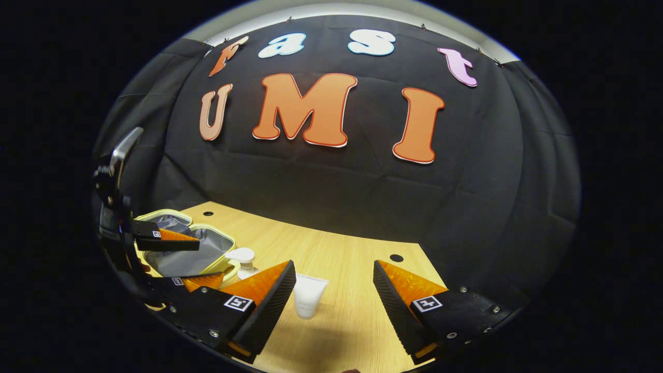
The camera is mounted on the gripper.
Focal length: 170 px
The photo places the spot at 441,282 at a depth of 38 cm.
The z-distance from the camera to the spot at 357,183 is 59 cm.
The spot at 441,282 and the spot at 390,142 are 57 cm apart.
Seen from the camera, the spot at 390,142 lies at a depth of 52 cm.
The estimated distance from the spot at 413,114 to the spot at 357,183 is 36 cm.
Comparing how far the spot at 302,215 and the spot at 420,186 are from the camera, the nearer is the spot at 420,186.
